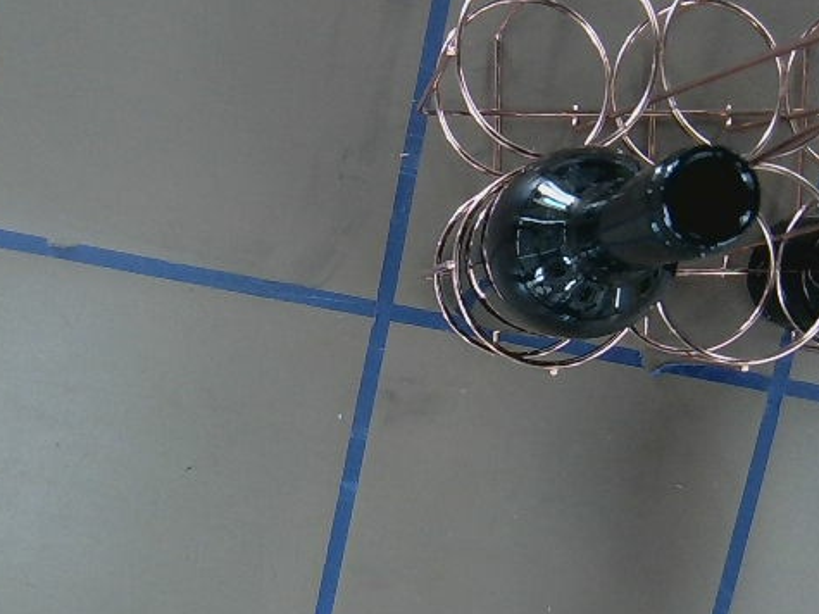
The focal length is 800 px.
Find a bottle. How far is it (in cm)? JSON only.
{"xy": [590, 230], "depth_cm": 26.0}
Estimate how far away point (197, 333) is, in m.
0.449
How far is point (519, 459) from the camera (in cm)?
46.7
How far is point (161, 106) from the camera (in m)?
0.432
